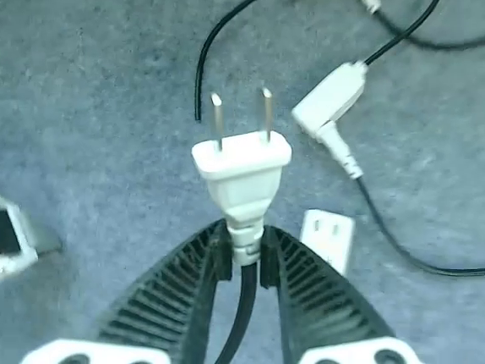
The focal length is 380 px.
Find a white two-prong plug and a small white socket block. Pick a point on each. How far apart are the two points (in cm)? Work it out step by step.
White two-prong plug: pixel (242, 165), depth ≈ 10.5 cm
Small white socket block: pixel (329, 239), depth ≈ 24.2 cm
Offset in the image plane ≈ 6.6 cm
Depth offset = 24.2 - 10.5 = 13.7 cm
Distance = √(offset in the image plane² + depth offset²) = √(6.6² + 13.7²) = 15.2 cm
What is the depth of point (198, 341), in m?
0.09
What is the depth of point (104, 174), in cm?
30.9
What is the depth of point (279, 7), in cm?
29.2
